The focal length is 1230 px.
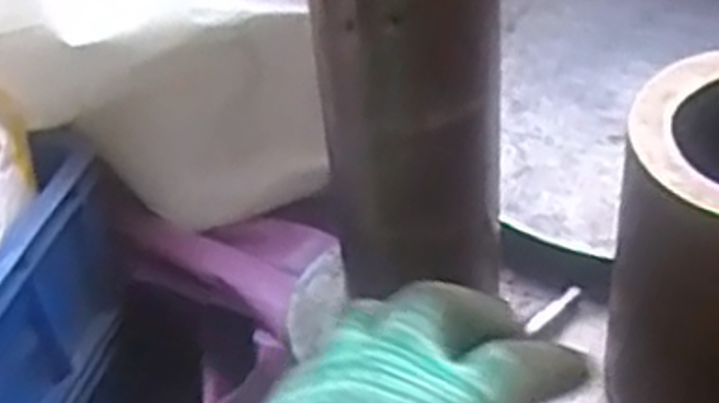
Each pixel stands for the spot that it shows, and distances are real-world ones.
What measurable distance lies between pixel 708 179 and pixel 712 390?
106mm

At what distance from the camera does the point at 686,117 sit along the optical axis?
1.338 ft

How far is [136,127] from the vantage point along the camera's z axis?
860mm

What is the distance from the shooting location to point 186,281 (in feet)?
3.077

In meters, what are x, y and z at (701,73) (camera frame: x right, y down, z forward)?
(0.119, -0.045, 0.422)

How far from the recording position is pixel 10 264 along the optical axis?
0.794m

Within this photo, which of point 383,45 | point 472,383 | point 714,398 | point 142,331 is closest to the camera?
point 472,383

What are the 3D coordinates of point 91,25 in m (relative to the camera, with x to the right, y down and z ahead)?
(-0.168, -0.111, 0.803)

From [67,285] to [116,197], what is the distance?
0.230ft

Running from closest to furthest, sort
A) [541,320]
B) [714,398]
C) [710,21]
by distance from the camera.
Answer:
1. [714,398]
2. [541,320]
3. [710,21]

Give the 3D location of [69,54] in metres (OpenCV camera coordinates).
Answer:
(-0.182, -0.092, 0.805)

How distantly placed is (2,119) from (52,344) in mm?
157

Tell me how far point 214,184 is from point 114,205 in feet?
0.242

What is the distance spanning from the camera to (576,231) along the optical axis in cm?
53.0

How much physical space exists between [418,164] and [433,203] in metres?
0.026

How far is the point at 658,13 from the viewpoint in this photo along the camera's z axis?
641mm

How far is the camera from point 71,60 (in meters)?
0.810

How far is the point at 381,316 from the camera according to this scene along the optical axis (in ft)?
1.253

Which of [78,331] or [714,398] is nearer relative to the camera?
[714,398]

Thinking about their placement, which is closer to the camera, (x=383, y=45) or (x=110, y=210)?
(x=383, y=45)

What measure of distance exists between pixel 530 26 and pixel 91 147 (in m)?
0.351

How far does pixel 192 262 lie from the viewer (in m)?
0.937

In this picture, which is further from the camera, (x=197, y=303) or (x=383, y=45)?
(x=197, y=303)
